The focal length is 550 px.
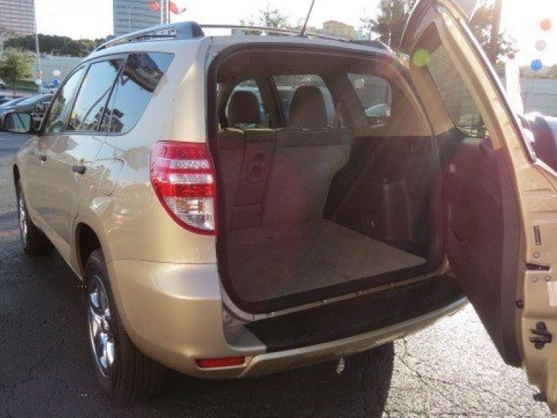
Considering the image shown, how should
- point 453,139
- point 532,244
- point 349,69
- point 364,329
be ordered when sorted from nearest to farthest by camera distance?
point 532,244, point 364,329, point 453,139, point 349,69

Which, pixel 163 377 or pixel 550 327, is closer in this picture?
pixel 550 327

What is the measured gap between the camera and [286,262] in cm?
346

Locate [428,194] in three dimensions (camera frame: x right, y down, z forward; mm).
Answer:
(835, -78, 3032)

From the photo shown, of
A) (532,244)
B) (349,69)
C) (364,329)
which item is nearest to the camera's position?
(532,244)

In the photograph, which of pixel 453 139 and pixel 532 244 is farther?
pixel 453 139

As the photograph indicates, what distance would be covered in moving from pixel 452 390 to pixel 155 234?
181 centimetres

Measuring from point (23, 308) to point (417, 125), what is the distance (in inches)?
119

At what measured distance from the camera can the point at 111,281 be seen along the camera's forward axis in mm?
2560

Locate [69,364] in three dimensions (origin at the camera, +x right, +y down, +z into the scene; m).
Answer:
(-1.20, 0.90, 3.25)

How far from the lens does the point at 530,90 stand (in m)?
37.1

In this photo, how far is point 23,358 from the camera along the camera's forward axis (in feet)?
10.9

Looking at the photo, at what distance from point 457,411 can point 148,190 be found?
73.2 inches

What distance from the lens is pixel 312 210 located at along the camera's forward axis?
14.4ft

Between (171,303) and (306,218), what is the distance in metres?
2.28

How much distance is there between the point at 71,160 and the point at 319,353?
1.89 metres

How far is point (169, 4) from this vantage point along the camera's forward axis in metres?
22.8

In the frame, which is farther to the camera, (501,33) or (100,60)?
(501,33)

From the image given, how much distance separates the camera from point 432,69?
2987mm

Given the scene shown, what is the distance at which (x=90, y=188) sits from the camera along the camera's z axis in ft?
9.46

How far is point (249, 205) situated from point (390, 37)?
16.1 meters

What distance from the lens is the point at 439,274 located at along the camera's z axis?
9.76 feet

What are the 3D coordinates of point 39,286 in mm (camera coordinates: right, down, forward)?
(-1901, 619, 4500)
